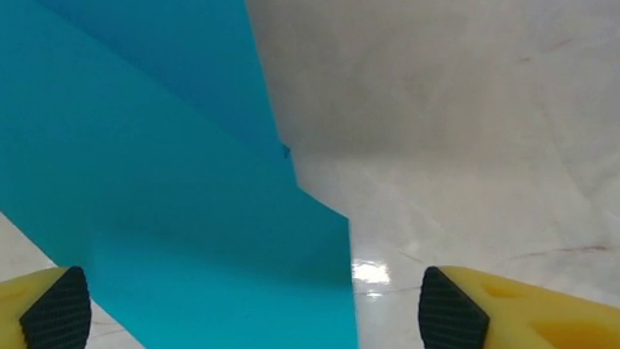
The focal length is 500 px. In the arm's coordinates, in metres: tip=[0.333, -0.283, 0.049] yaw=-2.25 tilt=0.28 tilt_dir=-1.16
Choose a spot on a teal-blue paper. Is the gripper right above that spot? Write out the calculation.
Teal-blue paper: pixel (214, 261)
Going straight down, the gripper lands at: (242, 253)
Error right in the picture ≈ -0.007 m
Error up in the picture ≈ -0.001 m
Picture right, in the arm's axes = (cos(yaw), sin(yaw)) = (cos(-2.25), sin(-2.25)) = (-0.628, -0.778)
Picture up, in the arm's axes = (-sin(yaw), cos(yaw)) = (0.778, -0.628)
Move = error right × picture right + error up × picture up = -0.007 × (-0.628, -0.778) + (-0.001) × (0.778, -0.628) = (0.004, 0.006) m
New position = tip + move = (0.333, -0.283) + (0.004, 0.006) = (0.337, -0.277) m
Distance to move = √(0.004² + 0.006²) = 0.007 m
Lined up (within 0.02 m)? 0.007 < 0.02, so yes
